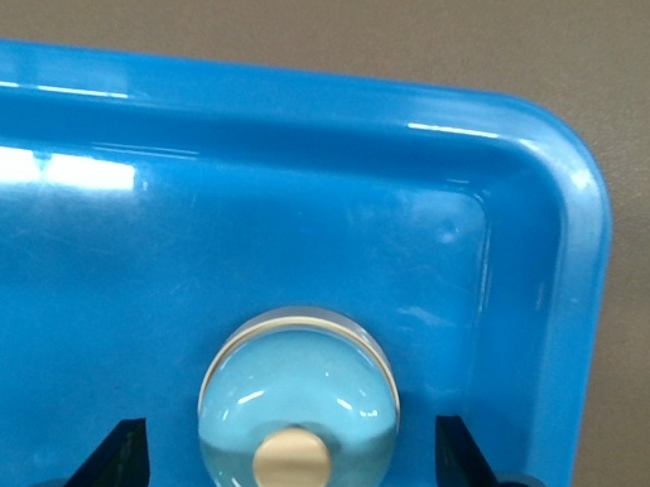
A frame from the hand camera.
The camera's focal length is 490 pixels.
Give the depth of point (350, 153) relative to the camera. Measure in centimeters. 14.4 centimetres
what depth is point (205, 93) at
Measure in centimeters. 12.8 centimetres
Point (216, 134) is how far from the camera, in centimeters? 14.2 centimetres
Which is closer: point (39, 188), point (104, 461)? Point (104, 461)
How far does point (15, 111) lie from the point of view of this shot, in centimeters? 14.1 centimetres
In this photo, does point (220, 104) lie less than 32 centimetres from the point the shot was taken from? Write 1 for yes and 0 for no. 1
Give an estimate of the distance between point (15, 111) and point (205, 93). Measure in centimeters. 6.0 centimetres
